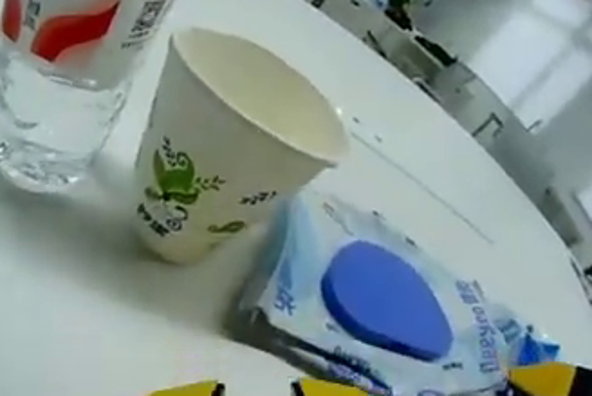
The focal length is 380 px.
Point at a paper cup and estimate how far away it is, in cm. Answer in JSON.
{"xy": [239, 134], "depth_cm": 11.0}
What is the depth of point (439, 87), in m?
2.780
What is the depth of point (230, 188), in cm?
12.6
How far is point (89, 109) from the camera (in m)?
0.119
